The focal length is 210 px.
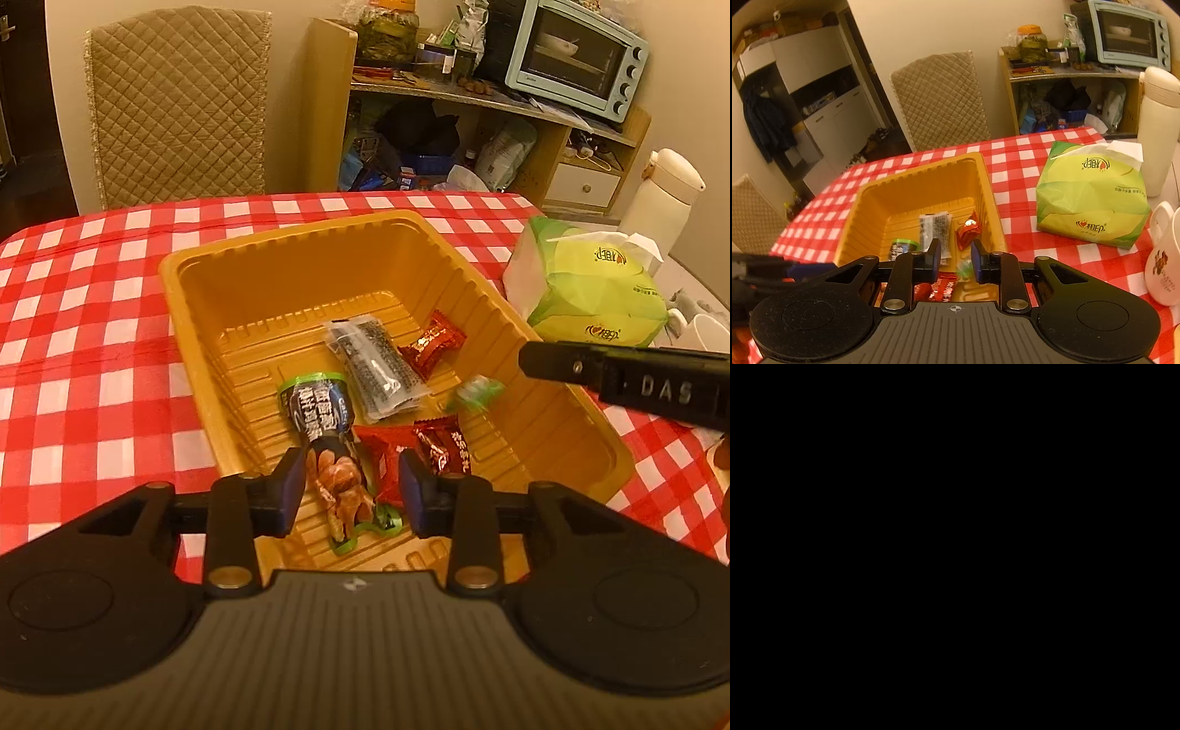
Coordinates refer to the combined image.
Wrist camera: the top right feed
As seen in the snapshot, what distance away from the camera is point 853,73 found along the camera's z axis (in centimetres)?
243.3

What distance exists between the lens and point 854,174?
54.9cm

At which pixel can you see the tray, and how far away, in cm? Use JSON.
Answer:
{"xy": [864, 207], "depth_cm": 31.9}

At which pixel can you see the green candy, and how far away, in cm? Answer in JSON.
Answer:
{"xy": [965, 269], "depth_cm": 23.6}

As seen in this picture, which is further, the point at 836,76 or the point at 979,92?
the point at 836,76

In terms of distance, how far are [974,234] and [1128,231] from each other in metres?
0.19

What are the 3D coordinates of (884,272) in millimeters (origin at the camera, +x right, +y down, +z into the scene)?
(-32, 36, 86)

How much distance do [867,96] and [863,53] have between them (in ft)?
2.32

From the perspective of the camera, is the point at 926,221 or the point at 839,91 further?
the point at 839,91

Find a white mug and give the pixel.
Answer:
(1165, 263)

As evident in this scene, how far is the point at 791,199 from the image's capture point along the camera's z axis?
184.9 centimetres

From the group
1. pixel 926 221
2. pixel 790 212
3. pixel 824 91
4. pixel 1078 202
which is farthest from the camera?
pixel 824 91

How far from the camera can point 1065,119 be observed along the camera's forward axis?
0.86 metres

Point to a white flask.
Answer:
(1157, 132)

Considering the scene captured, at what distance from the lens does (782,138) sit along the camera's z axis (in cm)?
155.4

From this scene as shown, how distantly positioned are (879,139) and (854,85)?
927 mm

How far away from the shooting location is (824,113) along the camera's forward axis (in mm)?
1980

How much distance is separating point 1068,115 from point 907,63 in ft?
3.06

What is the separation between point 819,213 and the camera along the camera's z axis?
46.4 centimetres

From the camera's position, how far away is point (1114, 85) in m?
0.69

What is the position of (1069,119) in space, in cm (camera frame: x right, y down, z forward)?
(55.1, -35.7, 86.1)
